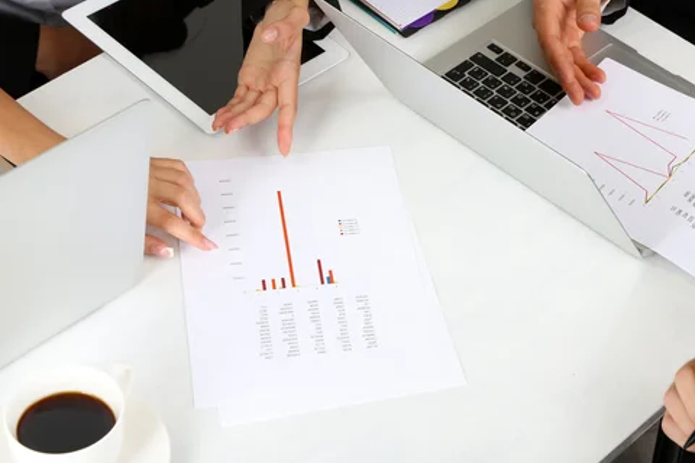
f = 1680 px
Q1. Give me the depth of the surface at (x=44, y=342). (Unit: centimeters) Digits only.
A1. 123.7

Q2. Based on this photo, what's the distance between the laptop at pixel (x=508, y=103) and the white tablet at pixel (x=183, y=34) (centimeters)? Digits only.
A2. 28.6

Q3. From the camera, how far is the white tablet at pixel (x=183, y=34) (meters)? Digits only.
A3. 1.445

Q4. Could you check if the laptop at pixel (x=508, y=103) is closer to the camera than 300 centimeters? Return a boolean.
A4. True

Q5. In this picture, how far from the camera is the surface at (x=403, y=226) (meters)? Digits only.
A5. 1.329

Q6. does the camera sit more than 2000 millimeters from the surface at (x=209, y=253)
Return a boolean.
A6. False

